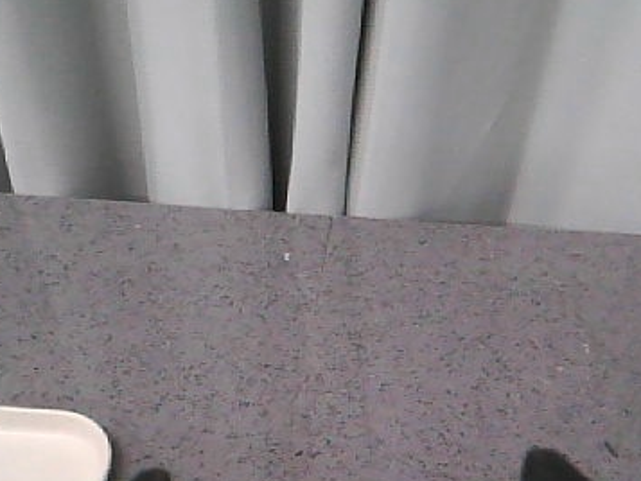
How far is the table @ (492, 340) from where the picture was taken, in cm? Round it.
~52 centimeters.
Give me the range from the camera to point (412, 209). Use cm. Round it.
~62 centimeters.
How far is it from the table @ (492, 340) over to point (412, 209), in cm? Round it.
~13 centimeters.
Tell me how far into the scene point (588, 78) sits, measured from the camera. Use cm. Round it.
~57 centimeters.
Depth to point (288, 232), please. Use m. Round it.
~0.60 meters.
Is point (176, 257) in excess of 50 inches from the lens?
No.
